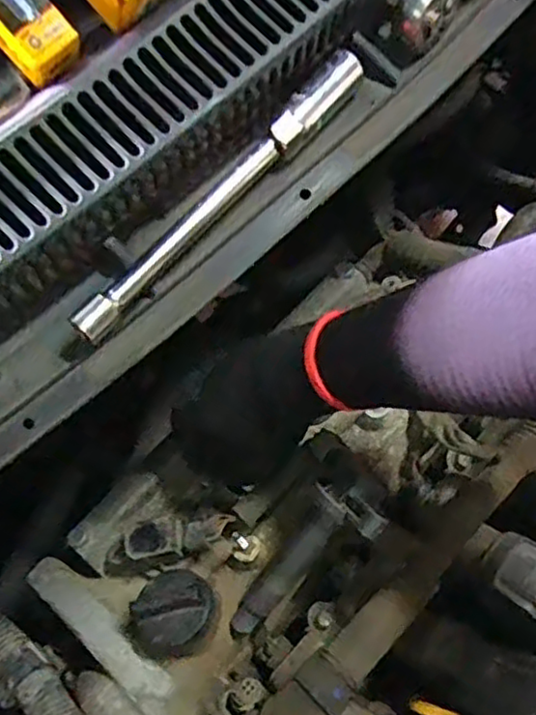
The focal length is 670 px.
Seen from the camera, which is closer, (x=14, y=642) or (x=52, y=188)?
(x=52, y=188)

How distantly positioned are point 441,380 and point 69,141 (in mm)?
206

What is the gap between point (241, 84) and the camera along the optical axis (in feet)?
1.17

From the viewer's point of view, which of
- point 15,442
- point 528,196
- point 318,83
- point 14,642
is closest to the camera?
point 15,442

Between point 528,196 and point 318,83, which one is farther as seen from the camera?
point 528,196

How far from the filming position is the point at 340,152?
1.257ft

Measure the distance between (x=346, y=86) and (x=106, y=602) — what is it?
0.36 metres

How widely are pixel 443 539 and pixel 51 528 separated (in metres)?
0.36

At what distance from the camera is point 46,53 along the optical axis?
1.112ft

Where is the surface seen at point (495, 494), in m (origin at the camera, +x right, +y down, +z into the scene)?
(0.159, 0.096, 0.449)

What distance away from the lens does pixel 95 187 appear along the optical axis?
0.33m

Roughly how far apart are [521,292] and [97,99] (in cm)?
21.2

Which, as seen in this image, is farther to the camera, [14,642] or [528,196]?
[528,196]

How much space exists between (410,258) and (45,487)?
0.38m

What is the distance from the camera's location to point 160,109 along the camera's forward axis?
0.35 metres

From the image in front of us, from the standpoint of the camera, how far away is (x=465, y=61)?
0.41 metres

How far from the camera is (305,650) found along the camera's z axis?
1.481 feet

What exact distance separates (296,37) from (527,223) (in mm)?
287

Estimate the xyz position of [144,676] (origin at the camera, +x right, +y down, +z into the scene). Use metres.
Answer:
(-0.085, 0.219, 0.430)

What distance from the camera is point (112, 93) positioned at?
34.4cm

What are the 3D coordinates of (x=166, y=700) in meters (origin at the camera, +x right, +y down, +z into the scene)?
(-0.069, 0.231, 0.420)

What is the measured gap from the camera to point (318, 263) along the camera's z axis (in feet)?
2.06

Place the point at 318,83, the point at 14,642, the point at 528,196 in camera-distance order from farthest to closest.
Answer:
the point at 528,196
the point at 14,642
the point at 318,83
